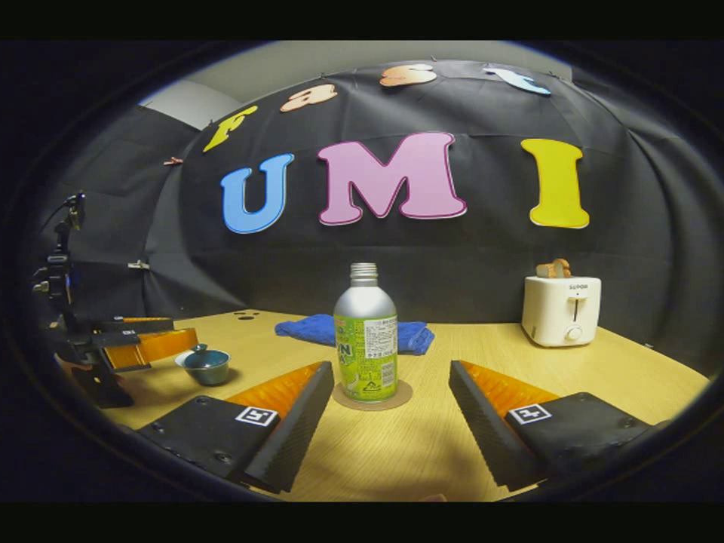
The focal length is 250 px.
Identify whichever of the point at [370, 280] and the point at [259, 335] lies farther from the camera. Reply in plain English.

Depth comparison of the point at [370, 280] and the point at [259, 335]: the farther is the point at [259, 335].

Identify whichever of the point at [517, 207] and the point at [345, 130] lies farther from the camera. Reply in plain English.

Depth comparison of the point at [517, 207] and the point at [345, 130]: the farther is the point at [345, 130].

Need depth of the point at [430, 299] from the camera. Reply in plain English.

Measured from the camera, the point at [430, 299] is 58.9 centimetres away.

